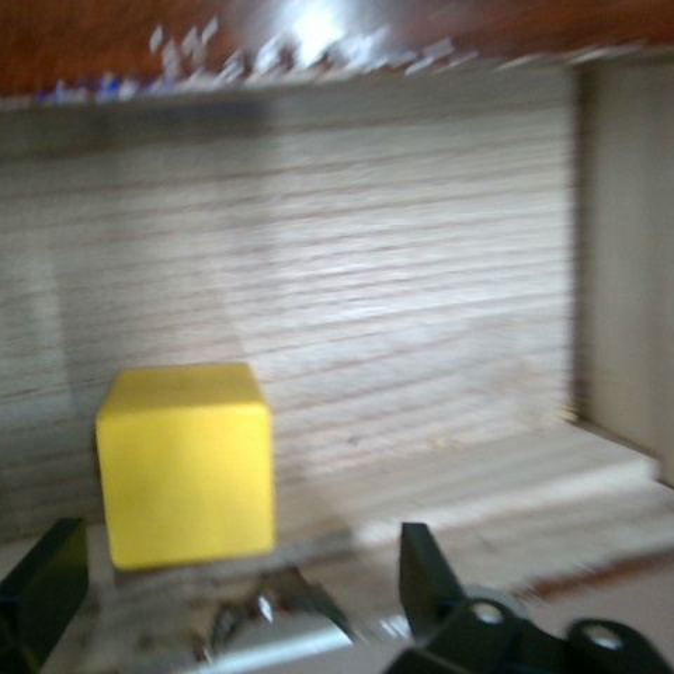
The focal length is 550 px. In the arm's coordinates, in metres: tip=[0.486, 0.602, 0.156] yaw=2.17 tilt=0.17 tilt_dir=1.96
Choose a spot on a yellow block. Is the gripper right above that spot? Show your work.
Yellow block: pixel (183, 431)
Spot straight below the gripper: (248, 536)
Error right in the image: about -0.018 m
Error up in the image: about 0.035 m
Image right, in the arm's axes = (cos(yaw), sin(yaw)) = (cos(2.17), sin(2.17)) = (-0.564, 0.826)
Image up, in the arm's axes = (-sin(yaw), cos(yaw)) = (-0.826, -0.564)
Move = error right * image right + error up * image up = -0.018 * (-0.564, 0.826) + 0.035 * (-0.826, -0.564) = (-0.019, -0.035) m
Goal = tip + move = (0.486, 0.602) + (-0.019, -0.035) = (0.467, 0.567) m
Distance to move = sqrt((-0.019)^2 + (-0.035)^2) = 0.040 m
Lined up (within 0.02 m)? 0.040 >= 0.02, so no
